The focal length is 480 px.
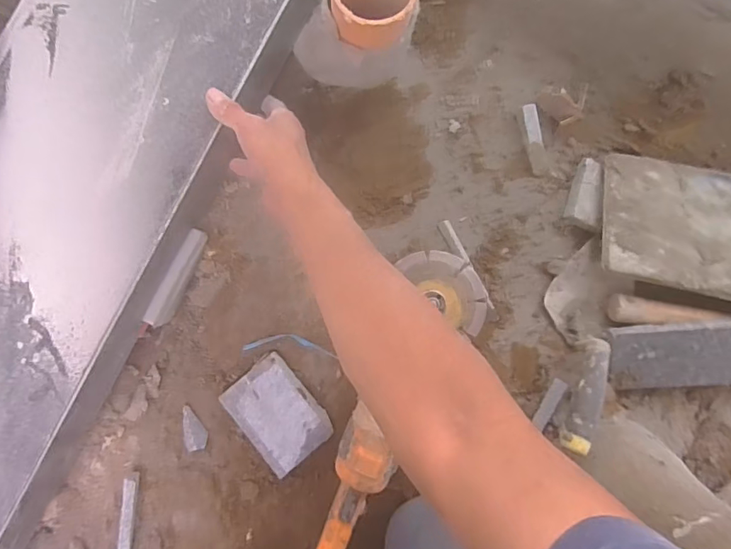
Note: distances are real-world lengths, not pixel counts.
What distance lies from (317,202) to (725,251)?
483 millimetres

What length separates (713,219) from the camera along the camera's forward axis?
1.909 feet

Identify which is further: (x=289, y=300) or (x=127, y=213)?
(x=289, y=300)

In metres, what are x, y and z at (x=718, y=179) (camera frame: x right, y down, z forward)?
(0.426, -0.116, 0.589)

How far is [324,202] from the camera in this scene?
16.61 inches

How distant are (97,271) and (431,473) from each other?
1.211 feet

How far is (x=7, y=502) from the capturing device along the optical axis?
1.547 ft

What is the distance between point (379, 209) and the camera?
59.4cm

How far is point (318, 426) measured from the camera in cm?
59.0

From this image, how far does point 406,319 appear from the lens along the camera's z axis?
352 millimetres

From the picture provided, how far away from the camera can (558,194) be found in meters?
0.613

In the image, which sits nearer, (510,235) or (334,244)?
(334,244)

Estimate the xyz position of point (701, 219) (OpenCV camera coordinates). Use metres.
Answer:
(0.396, -0.066, 0.578)

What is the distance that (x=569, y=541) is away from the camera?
0.221 meters

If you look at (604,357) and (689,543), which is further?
(604,357)

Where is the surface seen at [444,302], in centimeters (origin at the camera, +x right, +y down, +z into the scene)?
(8.0, 2.8, 50.0)

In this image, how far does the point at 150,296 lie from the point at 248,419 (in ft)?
0.615

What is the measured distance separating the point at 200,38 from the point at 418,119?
10.60 inches

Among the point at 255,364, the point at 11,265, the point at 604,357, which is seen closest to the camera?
the point at 11,265

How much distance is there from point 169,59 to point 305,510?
0.530 metres

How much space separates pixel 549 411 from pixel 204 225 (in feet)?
1.472

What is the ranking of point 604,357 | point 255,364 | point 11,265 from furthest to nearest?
point 255,364, point 604,357, point 11,265

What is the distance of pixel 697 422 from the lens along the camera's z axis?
24.17 inches
